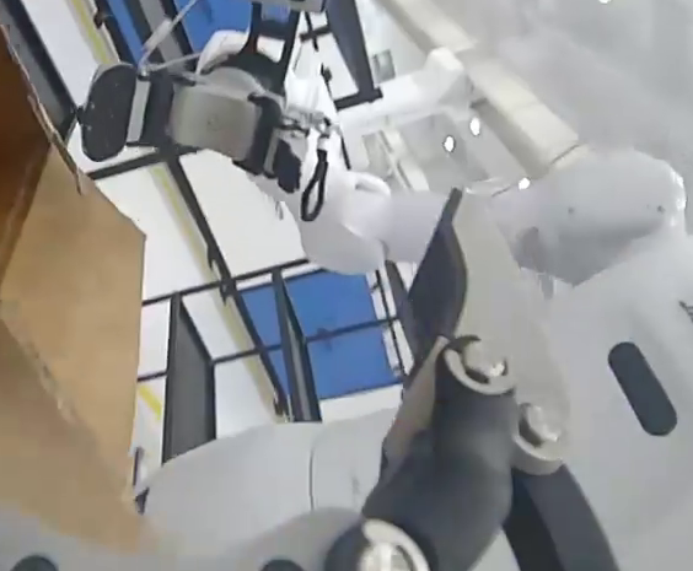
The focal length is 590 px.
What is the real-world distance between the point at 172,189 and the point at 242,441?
3062 mm

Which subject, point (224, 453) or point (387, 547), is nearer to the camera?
point (387, 547)

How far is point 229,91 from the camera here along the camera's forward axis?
1.159ft

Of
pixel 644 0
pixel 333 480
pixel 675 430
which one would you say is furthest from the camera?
pixel 644 0

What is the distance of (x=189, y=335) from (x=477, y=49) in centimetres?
421.9

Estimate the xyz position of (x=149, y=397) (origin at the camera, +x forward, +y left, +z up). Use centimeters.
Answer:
(238.1, 77.7, -46.6)

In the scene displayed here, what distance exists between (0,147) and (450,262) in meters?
0.324

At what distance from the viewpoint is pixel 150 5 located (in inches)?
37.70

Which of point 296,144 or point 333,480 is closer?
point 296,144

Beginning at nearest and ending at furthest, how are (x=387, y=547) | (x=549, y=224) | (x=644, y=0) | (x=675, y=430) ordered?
(x=387, y=547) → (x=675, y=430) → (x=549, y=224) → (x=644, y=0)

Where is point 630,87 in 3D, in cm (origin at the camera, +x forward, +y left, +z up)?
(489.3, -209.7, 148.3)

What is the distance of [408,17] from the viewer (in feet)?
17.571

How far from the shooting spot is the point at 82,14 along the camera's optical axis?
8.995ft

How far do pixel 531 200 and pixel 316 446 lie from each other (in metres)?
0.332

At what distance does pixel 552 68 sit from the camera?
5.084 meters

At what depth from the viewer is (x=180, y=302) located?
1879 millimetres

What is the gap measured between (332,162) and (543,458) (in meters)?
0.382

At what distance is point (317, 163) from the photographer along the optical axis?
16.86 inches

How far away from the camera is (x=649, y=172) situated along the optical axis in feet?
2.031

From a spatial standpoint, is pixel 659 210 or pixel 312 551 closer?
pixel 312 551

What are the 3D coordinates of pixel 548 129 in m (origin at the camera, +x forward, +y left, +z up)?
(4.957, -1.527, 1.204)

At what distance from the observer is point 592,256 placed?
25.14 inches
